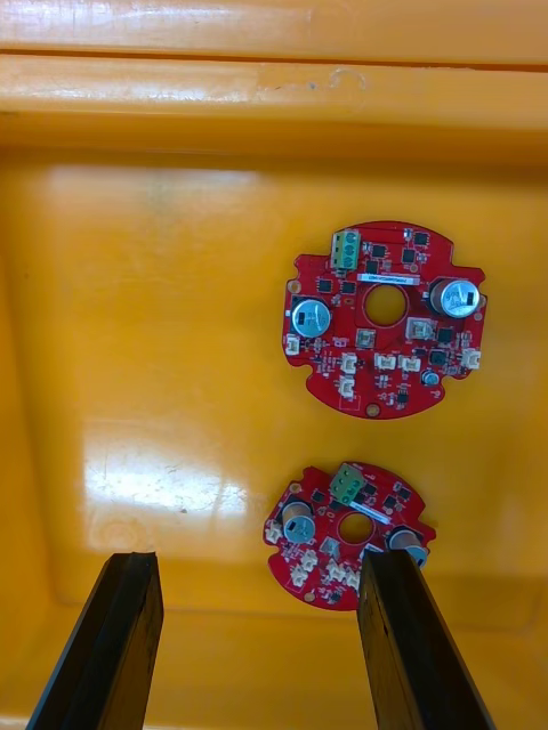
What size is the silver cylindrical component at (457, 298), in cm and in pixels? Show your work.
True span ≈ 1.9 cm
Opposite edges: (430, 298), (478, 298)
Apparent span = 478 − 430 = 48 px
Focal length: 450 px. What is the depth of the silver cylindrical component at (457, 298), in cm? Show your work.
Depth = focal length × true span ÷ apparent span = 450 × 1.9 ÷ 48 = 17.8 cm
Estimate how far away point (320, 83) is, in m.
0.127
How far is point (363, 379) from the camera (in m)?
0.210
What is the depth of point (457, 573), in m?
0.263
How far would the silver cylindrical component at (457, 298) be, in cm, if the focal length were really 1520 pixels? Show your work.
Depth = focal length × true span ÷ apparent span = 1520 × 1.9 ÷ 48 = 60.2 cm
